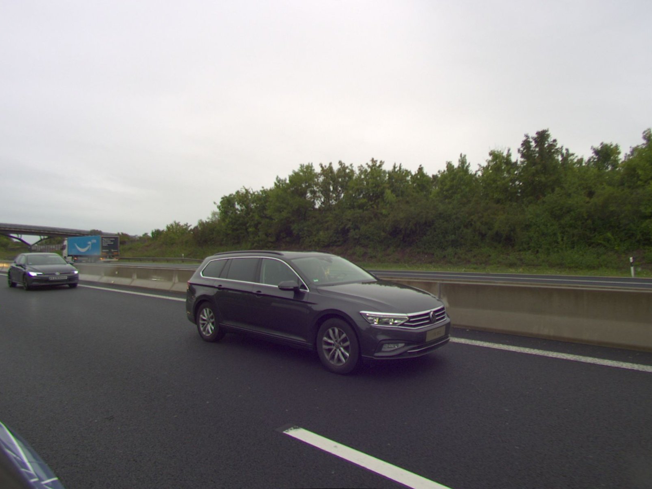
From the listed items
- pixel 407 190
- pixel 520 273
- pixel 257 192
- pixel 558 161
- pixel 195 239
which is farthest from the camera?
pixel 195 239

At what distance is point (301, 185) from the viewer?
46.5 meters

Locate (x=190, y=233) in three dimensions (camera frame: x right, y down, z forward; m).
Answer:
(-23.49, -1.89, 71.81)

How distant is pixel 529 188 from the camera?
33.5m

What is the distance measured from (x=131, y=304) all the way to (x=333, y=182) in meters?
35.1

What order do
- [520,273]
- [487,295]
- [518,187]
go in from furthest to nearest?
[518,187] → [520,273] → [487,295]

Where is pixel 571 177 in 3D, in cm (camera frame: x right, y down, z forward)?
(1826, -481, 2959)

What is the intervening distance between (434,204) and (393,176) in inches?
208

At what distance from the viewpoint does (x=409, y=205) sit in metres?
39.8

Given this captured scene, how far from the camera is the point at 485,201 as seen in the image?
34.1 meters

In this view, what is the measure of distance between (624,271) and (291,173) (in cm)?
3335

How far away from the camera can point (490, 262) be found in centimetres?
2947

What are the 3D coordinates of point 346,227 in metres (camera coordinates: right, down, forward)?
(2.03, -1.63, 39.53)

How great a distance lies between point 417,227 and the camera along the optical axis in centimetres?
3463

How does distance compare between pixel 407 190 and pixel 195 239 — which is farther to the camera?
pixel 195 239

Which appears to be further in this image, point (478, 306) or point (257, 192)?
point (257, 192)

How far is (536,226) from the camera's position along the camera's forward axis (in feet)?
95.3

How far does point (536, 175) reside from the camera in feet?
102

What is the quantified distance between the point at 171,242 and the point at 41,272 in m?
53.2

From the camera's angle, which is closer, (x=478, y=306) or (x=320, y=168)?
(x=478, y=306)

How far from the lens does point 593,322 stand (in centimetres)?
599

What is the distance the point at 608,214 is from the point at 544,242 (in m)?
4.14

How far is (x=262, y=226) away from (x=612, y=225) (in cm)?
3517
